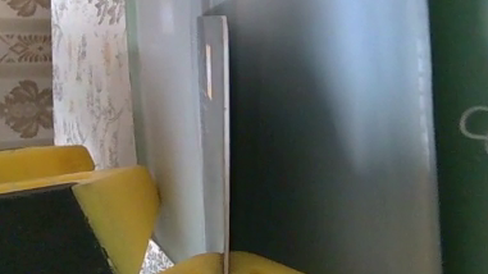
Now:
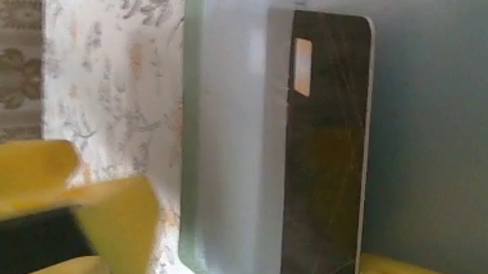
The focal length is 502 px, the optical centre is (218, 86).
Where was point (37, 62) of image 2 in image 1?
[49, 91]
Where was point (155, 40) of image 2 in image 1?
[117, 34]
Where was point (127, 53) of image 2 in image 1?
[102, 54]
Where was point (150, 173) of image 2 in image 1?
[120, 159]
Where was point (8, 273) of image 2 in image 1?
moved
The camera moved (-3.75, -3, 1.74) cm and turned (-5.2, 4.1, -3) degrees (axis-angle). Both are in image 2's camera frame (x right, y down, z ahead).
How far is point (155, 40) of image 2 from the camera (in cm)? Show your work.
In image 1: (117, 34)
Lens distortion: small
Without the rotation = (117, 34) rotated by (5.2, -4.1, 3) degrees = (81, -20)
Disparity in x = 81 − 155 = -74 px
Pixels from centre = 81 − 218 = -137 px
Depth = (focal length × move right − pixels from centre × move ahead) ÷ disparity = (502 × (-3.75) − (-137) × 1.74) ÷ (-74) = (-1882.5 − (-238.38)) ÷ (-74) = -1644.12 ÷ (-74) = 22.2 cm
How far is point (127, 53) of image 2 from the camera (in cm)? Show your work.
In image 1: (102, 54)
Lens distortion: small
Without the rotation = (102, 54) rotated by (5.2, -4.1, 3) degrees = (65, 0)
Disparity in x = 65 − 127 = -62 px
Pixels from centre = 65 − 218 = -153 px
Depth = (focal length × move right − pixels from centre × move ahead) ÷ disparity = (502 × (-3.75) − (-153) × 1.74) ÷ (-62) = (-1882.5 − (-266.22)) ÷ (-62) = -1616.28 ÷ (-62) = 26.1 cm
